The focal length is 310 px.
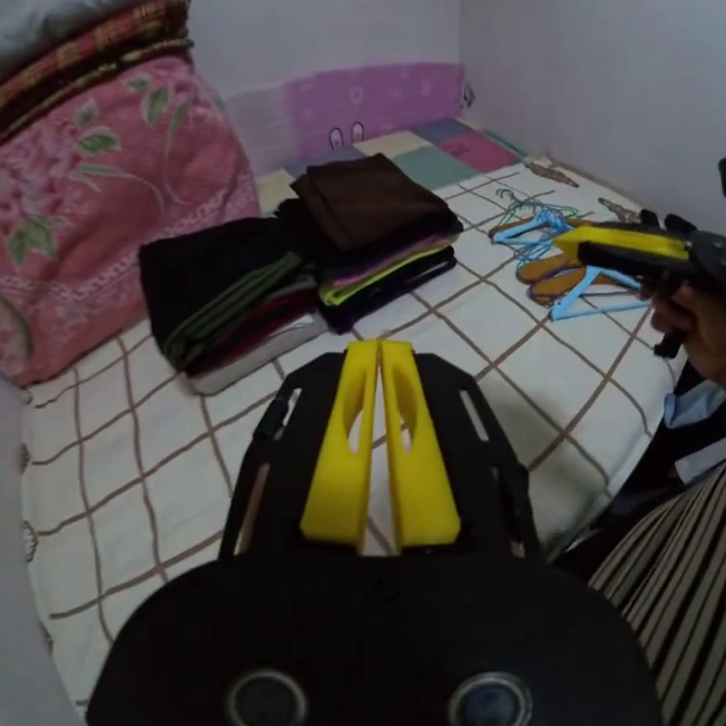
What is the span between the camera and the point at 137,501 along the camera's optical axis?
0.594 m

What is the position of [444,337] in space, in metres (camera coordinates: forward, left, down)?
(0.763, -0.205, -0.062)

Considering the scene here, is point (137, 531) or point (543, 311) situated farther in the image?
point (543, 311)

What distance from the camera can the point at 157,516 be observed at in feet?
1.883

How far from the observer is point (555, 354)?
68.8 cm

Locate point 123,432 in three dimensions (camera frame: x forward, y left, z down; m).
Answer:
(0.706, 0.665, 0.199)

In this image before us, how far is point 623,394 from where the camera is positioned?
1.954 ft

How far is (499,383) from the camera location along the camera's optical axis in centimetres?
67.3

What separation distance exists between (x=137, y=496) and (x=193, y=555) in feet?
0.719

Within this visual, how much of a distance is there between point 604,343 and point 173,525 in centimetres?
113.3

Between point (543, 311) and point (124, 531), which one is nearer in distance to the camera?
point (124, 531)

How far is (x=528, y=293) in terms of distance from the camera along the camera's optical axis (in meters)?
0.809

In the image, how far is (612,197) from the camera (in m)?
1.076

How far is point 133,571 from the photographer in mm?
496

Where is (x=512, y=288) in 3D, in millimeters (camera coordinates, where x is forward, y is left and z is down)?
(828, -435, -212)

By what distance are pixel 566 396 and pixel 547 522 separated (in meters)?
0.289

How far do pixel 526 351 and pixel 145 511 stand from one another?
99.4cm

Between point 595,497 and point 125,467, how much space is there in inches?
43.00

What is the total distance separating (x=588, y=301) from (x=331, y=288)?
728 mm

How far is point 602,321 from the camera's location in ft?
2.333
